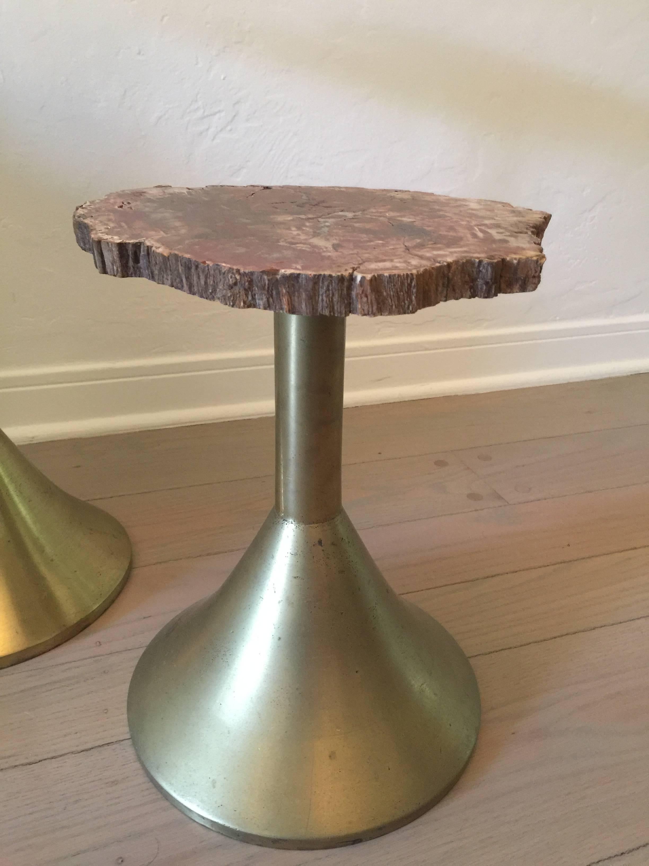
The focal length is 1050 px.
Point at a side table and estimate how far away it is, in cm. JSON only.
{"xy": [308, 586], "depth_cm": 91.2}
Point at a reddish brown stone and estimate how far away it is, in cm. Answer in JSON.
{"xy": [317, 245], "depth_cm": 76.7}
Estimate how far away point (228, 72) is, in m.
1.345
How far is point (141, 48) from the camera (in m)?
1.299
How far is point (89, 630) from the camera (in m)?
1.087
